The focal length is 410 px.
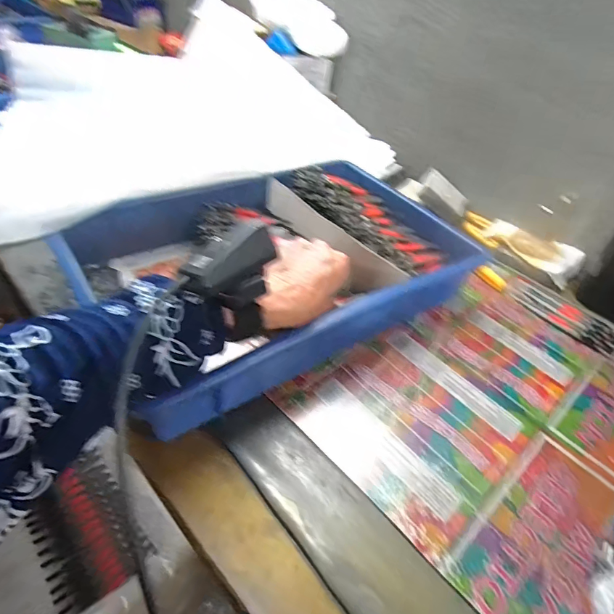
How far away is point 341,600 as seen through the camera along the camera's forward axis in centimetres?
27.6

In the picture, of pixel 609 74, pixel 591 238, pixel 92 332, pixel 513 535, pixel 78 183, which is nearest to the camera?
pixel 92 332

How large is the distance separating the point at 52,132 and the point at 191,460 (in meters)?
0.633

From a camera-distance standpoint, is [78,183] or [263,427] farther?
[78,183]

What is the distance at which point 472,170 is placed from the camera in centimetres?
68.4

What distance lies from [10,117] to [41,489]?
62.9 centimetres

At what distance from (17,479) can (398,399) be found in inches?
12.18

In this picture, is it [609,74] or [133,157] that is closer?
[609,74]

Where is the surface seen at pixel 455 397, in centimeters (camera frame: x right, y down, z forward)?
(15.1, 9.2, 41.4)

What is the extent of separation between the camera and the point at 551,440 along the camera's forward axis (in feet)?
1.284

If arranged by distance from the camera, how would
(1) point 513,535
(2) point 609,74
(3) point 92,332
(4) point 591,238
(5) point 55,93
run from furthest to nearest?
1. (5) point 55,93
2. (4) point 591,238
3. (2) point 609,74
4. (1) point 513,535
5. (3) point 92,332

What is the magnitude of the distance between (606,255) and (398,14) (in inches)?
19.68

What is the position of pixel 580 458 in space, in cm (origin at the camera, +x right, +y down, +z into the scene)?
(25.4, 14.0, 37.9)

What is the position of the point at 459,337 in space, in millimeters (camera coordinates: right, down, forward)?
(180, 35, 481)

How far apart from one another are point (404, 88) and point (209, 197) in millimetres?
432

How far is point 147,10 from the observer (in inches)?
38.35

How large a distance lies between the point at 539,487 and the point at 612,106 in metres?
0.473

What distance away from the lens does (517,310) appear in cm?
52.8

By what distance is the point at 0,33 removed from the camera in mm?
933

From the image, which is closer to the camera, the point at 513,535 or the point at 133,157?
the point at 513,535

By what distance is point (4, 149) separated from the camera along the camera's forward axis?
0.615 meters

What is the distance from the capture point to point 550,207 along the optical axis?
23.40 inches

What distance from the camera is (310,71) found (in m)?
0.727
